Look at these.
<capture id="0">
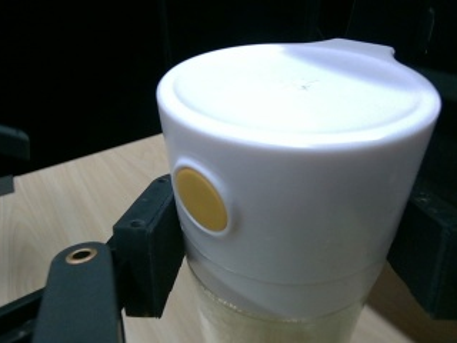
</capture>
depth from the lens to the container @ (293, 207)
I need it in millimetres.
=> 57
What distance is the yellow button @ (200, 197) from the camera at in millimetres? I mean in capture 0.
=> 65
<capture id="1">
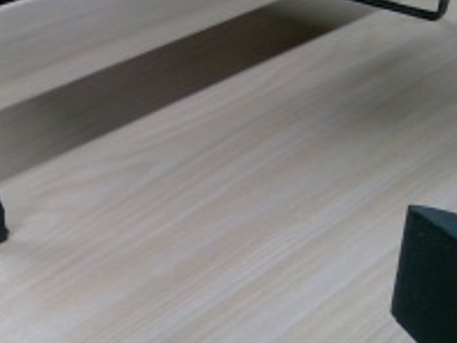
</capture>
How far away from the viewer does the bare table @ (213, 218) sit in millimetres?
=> 184
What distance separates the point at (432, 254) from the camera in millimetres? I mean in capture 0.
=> 70
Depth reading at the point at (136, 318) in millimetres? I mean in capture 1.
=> 148
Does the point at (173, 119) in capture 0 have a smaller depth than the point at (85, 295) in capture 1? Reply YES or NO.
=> YES.
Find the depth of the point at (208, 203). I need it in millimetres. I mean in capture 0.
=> 65
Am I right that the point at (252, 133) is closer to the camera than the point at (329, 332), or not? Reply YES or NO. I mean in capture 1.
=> NO.
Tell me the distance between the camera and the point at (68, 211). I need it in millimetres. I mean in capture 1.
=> 187
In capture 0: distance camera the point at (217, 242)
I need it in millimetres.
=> 69
